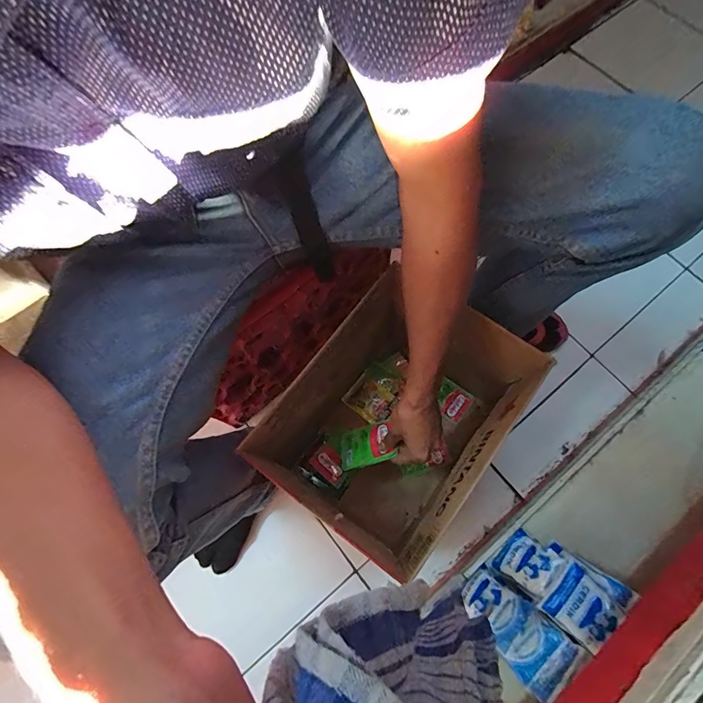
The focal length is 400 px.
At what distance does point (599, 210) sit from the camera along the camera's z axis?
32.2 centimetres

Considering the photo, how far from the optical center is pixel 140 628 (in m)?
0.171

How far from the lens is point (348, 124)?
0.362 meters

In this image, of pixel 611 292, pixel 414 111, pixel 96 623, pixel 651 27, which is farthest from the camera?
pixel 651 27

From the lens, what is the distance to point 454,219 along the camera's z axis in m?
0.315

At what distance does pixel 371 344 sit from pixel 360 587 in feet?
1.351

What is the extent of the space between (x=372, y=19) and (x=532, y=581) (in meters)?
0.635

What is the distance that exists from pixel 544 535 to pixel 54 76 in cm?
73.8

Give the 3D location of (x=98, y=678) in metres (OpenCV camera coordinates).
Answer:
(-0.094, 0.123, 0.148)

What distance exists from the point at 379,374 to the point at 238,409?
0.864 feet

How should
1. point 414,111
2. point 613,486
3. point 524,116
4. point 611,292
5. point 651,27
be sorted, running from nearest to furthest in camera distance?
point 414,111, point 524,116, point 613,486, point 611,292, point 651,27

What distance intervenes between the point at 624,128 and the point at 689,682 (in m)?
0.369

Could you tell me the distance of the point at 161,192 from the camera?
0.282 metres

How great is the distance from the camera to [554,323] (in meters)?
0.757

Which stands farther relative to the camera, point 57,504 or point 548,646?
point 548,646

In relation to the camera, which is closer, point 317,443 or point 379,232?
point 379,232

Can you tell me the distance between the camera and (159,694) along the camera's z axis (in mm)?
145

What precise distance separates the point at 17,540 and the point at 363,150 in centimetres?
36.6

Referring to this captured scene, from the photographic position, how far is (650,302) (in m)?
0.810

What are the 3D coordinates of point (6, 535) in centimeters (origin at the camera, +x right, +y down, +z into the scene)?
(-16.0, 8.7, 19.0)

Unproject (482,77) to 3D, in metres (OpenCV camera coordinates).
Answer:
(0.074, -0.154, 0.228)

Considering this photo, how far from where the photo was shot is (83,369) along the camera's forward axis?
0.992ft
